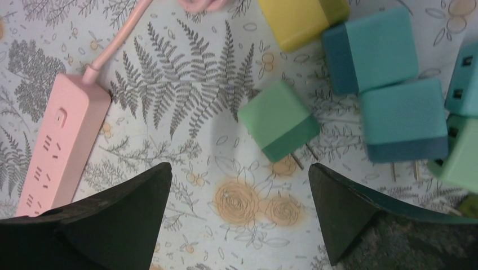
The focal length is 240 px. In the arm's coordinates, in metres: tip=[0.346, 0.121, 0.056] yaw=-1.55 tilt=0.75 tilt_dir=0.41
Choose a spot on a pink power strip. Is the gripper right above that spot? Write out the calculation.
Pink power strip: at (78, 101)
Where the gripper would land: (262, 148)
Offset right in the picture ≈ -0.159 m
Offset up in the picture ≈ 0.038 m
Picture right, in the arm's axes = (cos(yaw), sin(yaw)) = (cos(-1.55), sin(-1.55)) = (0.021, -1.000)
Picture up, in the arm's axes = (-sin(yaw), cos(yaw)) = (1.000, 0.021)
Move = offset right × picture right + offset up × picture up = -0.159 × (0.021, -1.000) + 0.038 × (1.000, 0.021) = (0.035, 0.160) m
New position = tip + move = (0.346, 0.121) + (0.035, 0.160) = (0.381, 0.281) m
Length of the move = √(0.035² + 0.160²) = 0.164 m
Lined up (within 0.02 m)? 0.164 ≥ 0.02, so no
